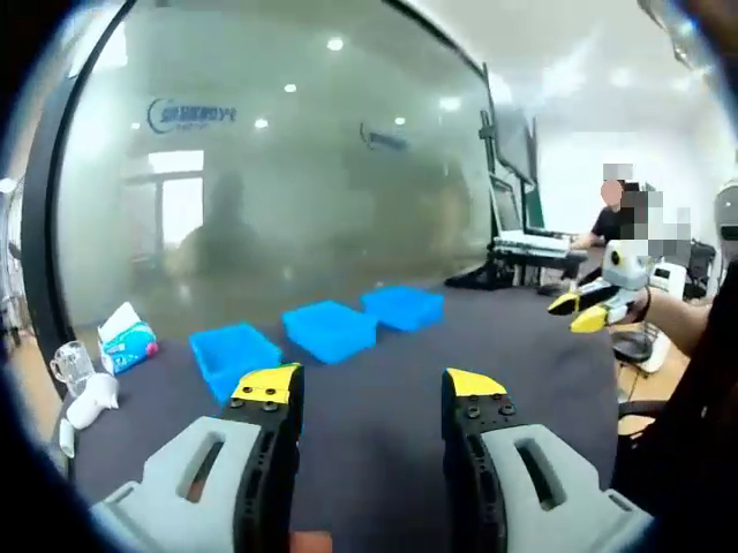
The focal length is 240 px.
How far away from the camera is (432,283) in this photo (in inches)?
34.60

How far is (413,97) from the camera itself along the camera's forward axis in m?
0.860

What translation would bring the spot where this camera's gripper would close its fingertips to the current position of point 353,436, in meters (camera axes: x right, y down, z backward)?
(-0.023, 0.130, -0.092)

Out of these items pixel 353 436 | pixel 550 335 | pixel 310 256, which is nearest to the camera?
pixel 353 436

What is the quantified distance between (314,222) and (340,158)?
8.45 inches

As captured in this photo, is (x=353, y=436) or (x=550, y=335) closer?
(x=353, y=436)

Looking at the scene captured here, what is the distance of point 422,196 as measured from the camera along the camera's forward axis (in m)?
0.945

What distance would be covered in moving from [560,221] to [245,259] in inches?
100.80

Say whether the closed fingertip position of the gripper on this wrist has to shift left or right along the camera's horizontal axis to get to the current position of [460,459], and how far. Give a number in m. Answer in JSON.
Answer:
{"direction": "right", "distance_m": 0.027}

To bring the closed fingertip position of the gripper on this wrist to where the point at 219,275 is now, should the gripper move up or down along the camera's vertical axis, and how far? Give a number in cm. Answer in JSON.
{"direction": "up", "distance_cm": 3.1}

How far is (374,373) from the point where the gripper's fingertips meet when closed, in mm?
244

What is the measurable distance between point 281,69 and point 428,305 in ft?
2.453

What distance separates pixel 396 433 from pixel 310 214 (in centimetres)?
56.2

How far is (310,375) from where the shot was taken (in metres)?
0.340

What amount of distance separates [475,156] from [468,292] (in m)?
0.950

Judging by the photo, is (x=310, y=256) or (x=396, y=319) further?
(x=310, y=256)

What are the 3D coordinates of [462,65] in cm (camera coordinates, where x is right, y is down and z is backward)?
(58.4, -137.5, -116.0)

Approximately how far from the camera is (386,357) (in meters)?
0.388

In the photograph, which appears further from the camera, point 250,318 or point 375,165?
point 375,165

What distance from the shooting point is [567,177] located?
1.751 meters

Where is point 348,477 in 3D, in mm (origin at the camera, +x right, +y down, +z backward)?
(-25, 190, -159)

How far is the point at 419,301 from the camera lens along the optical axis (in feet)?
1.863

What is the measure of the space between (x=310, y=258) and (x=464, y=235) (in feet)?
2.788

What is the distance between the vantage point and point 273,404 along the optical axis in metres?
0.070

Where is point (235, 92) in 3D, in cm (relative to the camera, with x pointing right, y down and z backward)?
(-35.9, -44.5, -42.6)

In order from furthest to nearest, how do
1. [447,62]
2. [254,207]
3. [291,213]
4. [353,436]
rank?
1. [447,62]
2. [291,213]
3. [254,207]
4. [353,436]

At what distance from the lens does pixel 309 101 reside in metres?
0.573
